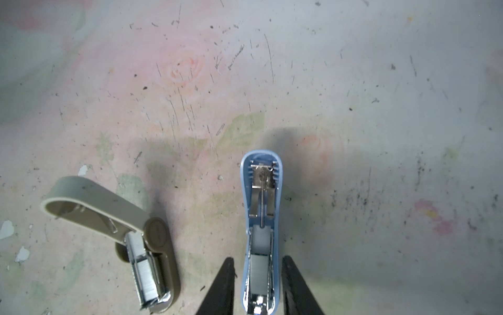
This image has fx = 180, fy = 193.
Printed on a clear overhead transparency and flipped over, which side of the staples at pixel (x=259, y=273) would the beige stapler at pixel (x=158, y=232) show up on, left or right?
right
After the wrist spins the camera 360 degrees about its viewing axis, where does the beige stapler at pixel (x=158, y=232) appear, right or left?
left
